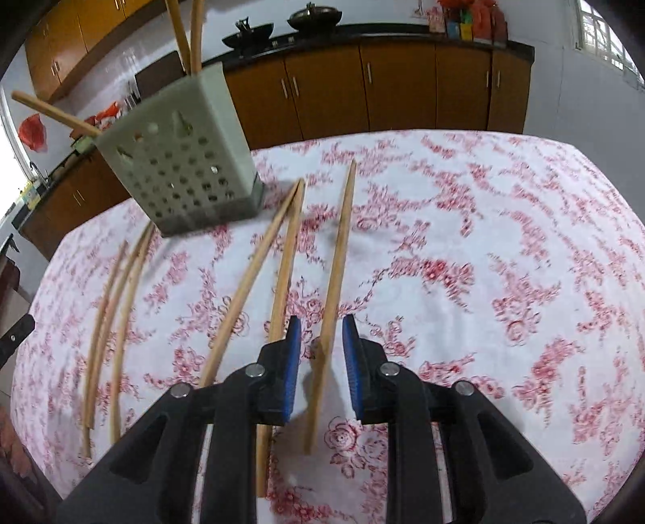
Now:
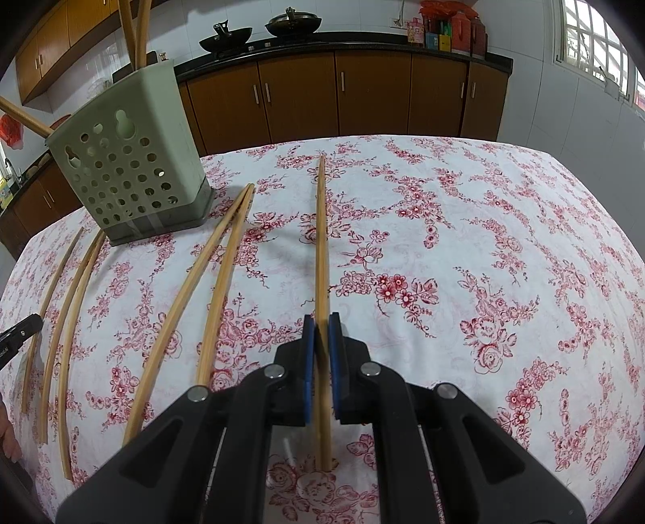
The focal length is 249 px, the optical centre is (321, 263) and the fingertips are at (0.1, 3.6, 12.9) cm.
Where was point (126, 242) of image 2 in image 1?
[179, 233]
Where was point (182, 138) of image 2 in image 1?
[237, 136]
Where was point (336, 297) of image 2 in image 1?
[388, 279]
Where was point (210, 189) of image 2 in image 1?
[261, 183]
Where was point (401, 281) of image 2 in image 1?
[443, 265]
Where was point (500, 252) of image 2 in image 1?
[527, 241]
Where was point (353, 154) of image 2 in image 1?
[392, 149]
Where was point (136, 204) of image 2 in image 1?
[191, 198]
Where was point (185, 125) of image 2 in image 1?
[237, 124]
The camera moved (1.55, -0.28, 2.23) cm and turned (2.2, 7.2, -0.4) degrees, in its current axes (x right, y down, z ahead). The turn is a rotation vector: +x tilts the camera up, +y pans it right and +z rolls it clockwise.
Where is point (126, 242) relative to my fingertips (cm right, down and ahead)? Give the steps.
Match in image 1: (179, 233)
Lens distortion: too large to triangulate
Depth ≈ 19.1 cm
Right of the camera ≈ -19.5 cm
Down from the camera ≈ -2.1 cm
Offset = (right, down, depth) − fingertips = (-19.5, -2.1, 19.1) − (0.1, 3.6, 12.9) = (-19.6, -5.7, 6.2) cm
Between the fingers? no
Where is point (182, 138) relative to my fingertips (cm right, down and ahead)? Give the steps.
Match in image 1: (237, 136)
Lens distortion: too large to triangulate
Depth ≈ 15.5 cm
Right of the camera ≈ -11.0 cm
Down from the camera ≈ -9.8 cm
Offset = (right, down, depth) − fingertips = (-11.0, -9.8, 15.5) − (0.1, 3.6, 12.9) = (-11.1, -13.4, 2.6) cm
Between the fingers? no
